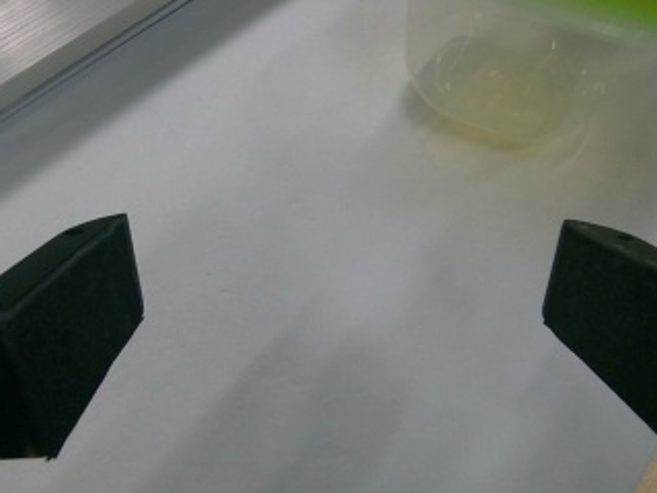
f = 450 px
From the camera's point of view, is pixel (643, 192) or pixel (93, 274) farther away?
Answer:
Pixel (643, 192).
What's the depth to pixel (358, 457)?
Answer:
4.8 inches.
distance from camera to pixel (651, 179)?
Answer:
6.5 inches.
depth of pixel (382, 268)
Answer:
6.0 inches.
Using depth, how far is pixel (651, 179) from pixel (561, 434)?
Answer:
4.0 inches.
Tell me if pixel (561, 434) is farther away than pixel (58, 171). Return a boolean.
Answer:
False
